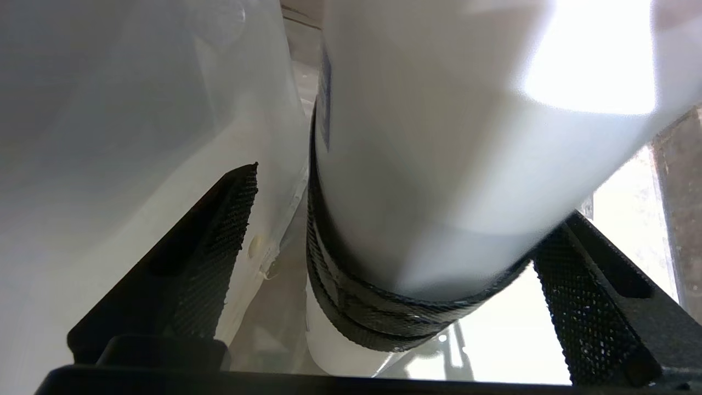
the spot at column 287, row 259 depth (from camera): 27.6 cm
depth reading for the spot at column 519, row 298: 27.0 cm
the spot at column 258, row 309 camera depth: 24.9 cm
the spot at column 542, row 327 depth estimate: 25.7 cm
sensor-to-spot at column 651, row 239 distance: 27.2 cm
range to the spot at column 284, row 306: 25.2 cm
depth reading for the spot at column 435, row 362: 23.9 cm
